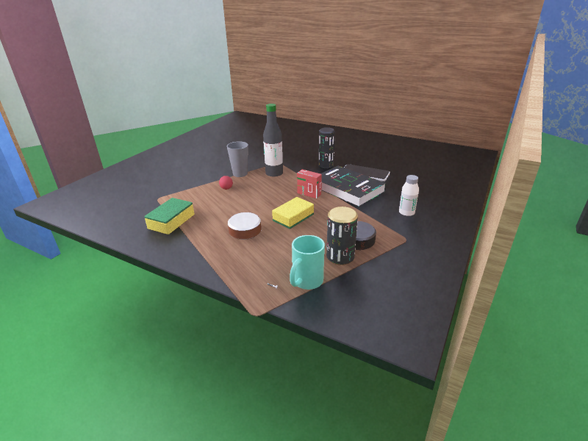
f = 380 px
**Question:** If I drew a straight line from the box at 309,184 to the bottle at 273,143, how long would it be?
**Answer:** 19.6 cm

**Question:** Am I right that the point at 374,239 is closer to the camera than the bottle at 273,143, or not? Write 1 for yes and 0 for no.
**Answer:** 1

**Question:** At what distance from the camera does the point at 370,187 appear?
**Answer:** 114.9 cm

